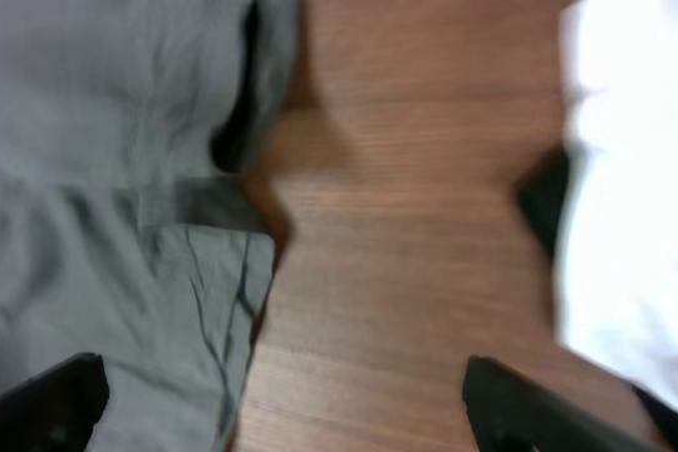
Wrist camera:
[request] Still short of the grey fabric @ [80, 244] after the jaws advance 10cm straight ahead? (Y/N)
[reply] Y.
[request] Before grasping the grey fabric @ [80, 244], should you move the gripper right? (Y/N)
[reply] N.
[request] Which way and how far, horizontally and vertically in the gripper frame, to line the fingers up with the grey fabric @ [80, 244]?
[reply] 15.1cm to the left; 6.6cm down.
